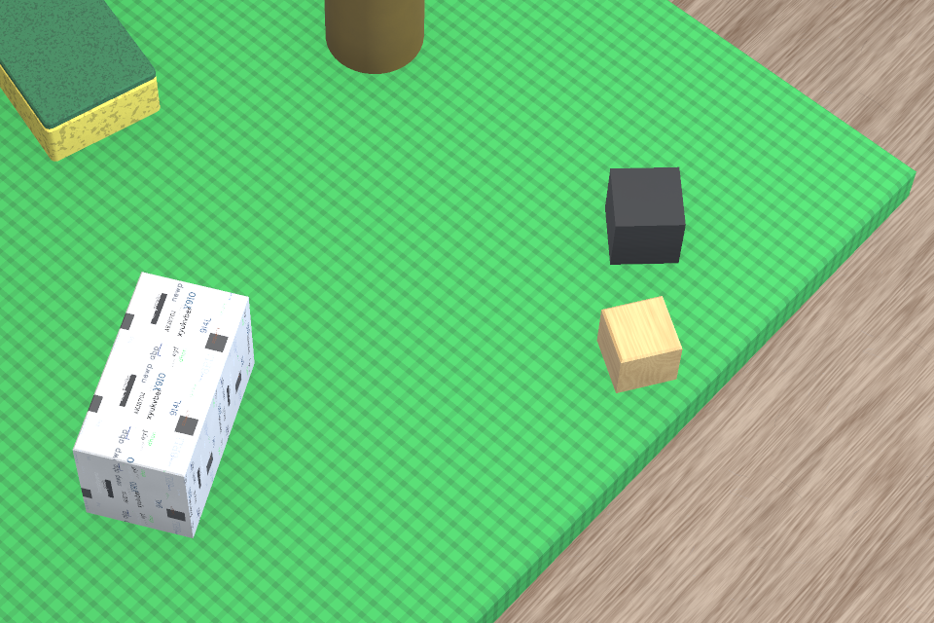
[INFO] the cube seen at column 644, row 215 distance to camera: 1.43m
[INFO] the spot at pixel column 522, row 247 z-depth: 1.46m
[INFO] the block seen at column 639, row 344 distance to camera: 1.39m
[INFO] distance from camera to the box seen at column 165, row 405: 1.32m
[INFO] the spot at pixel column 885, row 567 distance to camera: 2.21m
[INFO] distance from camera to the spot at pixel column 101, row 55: 1.48m
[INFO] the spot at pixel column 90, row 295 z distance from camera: 1.44m
